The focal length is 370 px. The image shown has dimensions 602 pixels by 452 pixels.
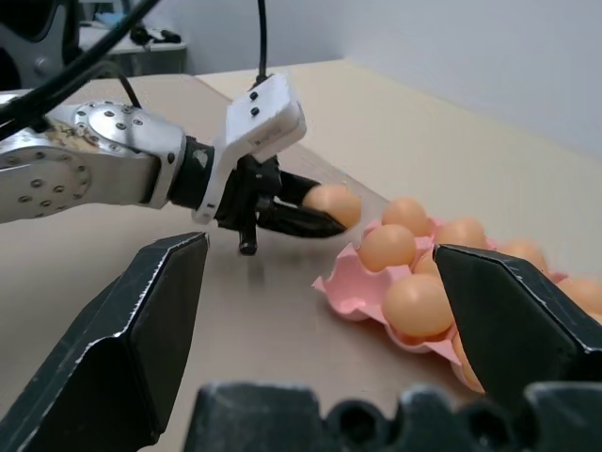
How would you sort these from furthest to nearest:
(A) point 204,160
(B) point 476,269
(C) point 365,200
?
1. (C) point 365,200
2. (A) point 204,160
3. (B) point 476,269

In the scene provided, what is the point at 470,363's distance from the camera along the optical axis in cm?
8.6

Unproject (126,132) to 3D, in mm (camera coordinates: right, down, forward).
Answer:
(-108, -59, 235)

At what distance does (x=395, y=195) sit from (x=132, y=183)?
0.910 ft

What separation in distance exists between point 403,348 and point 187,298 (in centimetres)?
19.1

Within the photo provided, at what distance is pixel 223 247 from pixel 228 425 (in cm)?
28.4

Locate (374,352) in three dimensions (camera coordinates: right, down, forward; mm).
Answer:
(53, 86, 248)

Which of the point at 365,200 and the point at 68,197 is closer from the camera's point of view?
the point at 68,197

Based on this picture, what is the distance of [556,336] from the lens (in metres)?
0.061

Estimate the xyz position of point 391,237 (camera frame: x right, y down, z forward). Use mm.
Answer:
(72, 9, 279)

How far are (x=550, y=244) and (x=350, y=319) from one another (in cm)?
24.3

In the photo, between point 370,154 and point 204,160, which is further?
point 370,154

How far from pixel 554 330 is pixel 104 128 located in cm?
24.5

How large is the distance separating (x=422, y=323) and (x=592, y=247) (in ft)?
0.849

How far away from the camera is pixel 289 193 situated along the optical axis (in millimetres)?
304

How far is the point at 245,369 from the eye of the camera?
0.230 meters

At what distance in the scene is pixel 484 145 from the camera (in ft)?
1.811

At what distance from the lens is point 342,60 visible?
0.868 metres

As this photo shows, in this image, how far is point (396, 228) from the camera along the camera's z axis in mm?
284

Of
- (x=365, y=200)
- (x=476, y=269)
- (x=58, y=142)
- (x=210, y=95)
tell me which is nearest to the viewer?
(x=476, y=269)

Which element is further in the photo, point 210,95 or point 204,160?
point 210,95

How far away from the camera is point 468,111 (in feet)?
2.220

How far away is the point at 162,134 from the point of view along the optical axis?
9.75 inches
